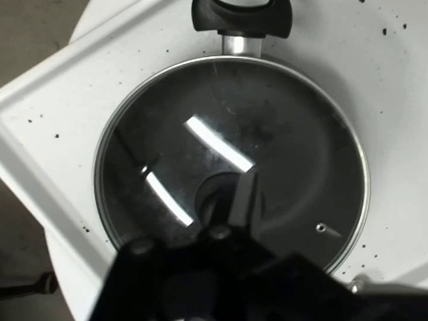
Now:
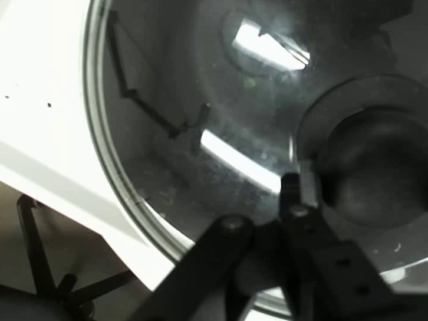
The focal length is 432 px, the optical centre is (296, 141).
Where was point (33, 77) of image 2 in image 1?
[56, 115]
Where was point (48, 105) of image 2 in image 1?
[57, 136]
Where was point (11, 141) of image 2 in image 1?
[16, 151]
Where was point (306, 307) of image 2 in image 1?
on the gripper
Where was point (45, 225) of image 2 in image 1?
out of view
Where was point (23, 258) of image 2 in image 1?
out of view
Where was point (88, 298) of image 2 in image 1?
out of view
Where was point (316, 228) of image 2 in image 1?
on the gripper
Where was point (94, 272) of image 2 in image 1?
out of view
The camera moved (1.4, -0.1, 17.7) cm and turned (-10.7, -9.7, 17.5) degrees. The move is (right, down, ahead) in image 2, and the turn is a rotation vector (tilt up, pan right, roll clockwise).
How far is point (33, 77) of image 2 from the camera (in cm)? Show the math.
Match in image 1: (56, 115)
Lens distortion: small
Corrected for the turn = (56, 115) rotated by (10.7, 9.7, -17.5) degrees = (132, 98)
Shift in x = 132 − 33 = 99 px
Pixels from centre = 132 − 296 = -164 px
Depth = (focal length × move right − pixels from centre × move ahead) ÷ shift = (432 × 1.4 − (-164) × 17.7) ÷ 99 = (604.8 − (-2902.8)) ÷ 99 = 3507.6 ÷ 99 = 35.4 cm
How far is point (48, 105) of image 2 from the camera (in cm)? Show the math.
Match in image 1: (57, 136)
Lens distortion: small
Corrected for the turn = (57, 136) rotated by (10.7, 9.7, -17.5) degrees = (140, 116)
Shift in x = 140 − 48 = 92 px
Pixels from centre = 140 − 296 = -156 px
Depth = (focal length × move right − pixels from centre × move ahead) ÷ shift = (432 × 1.4 − (-156) × 17.7) ÷ 92 = (604.8 − (-2761.2)) ÷ 92 = 3366 ÷ 92 = 36.6 cm
